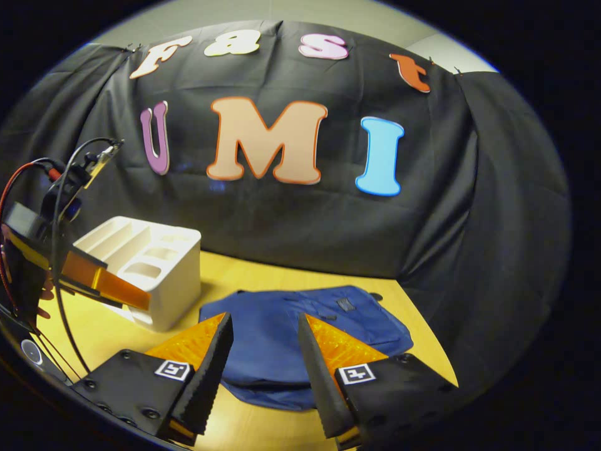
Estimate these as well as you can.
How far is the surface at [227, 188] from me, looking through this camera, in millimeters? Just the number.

621

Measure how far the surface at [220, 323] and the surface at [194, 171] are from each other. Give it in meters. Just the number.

0.634

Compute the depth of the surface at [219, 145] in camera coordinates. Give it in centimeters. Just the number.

55.9

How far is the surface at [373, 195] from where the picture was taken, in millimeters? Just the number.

652

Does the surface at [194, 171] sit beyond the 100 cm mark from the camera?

No

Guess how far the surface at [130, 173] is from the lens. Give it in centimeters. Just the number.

54.3

